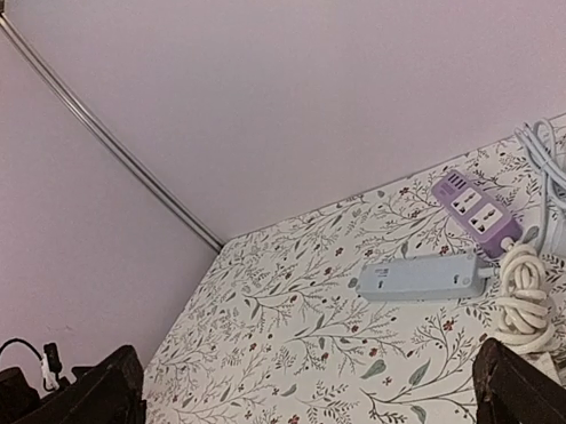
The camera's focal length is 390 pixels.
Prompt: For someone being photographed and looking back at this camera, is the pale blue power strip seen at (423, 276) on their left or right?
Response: Left

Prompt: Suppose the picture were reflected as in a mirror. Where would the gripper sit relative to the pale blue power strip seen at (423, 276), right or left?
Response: Right

